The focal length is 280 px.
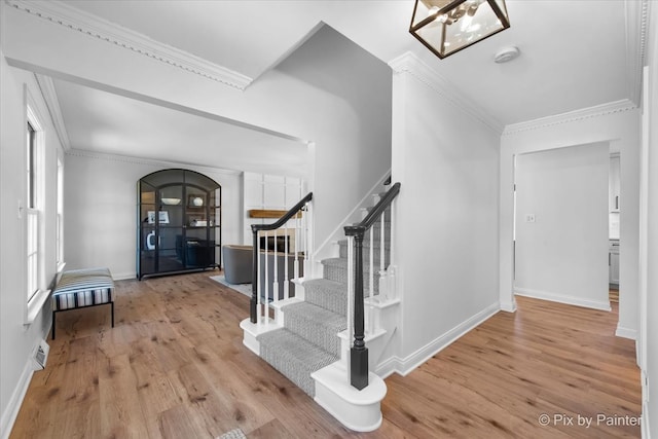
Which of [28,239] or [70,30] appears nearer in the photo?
[70,30]

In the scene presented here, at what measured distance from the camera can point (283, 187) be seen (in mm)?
7625

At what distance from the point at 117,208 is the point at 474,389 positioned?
642cm

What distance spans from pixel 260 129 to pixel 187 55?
72cm

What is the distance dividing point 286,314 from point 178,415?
103 cm

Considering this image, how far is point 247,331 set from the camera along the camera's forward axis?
2.53 metres

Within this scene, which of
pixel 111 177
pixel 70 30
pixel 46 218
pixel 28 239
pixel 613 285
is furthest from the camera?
pixel 111 177

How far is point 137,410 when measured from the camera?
1.73m

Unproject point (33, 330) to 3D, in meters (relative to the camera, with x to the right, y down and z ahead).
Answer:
(-2.39, 0.90, 2.28)

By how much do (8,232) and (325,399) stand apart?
2.09m

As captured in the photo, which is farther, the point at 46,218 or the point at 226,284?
the point at 226,284

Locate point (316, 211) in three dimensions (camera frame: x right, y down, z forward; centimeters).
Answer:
(-13, -8, 287)

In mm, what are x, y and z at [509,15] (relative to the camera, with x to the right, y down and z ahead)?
(1091, -1231, 1704)

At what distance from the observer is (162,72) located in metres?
1.90

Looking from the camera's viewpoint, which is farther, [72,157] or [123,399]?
[72,157]

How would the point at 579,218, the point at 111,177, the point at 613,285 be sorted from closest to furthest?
1. the point at 579,218
2. the point at 613,285
3. the point at 111,177

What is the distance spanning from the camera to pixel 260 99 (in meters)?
2.39

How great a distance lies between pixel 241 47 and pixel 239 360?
2371 millimetres

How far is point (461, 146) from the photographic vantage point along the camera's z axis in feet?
9.17

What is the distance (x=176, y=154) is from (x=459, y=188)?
494 cm

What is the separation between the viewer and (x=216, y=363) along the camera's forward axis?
2.29m

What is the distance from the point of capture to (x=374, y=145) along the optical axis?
3.57 meters

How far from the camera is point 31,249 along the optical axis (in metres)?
2.38
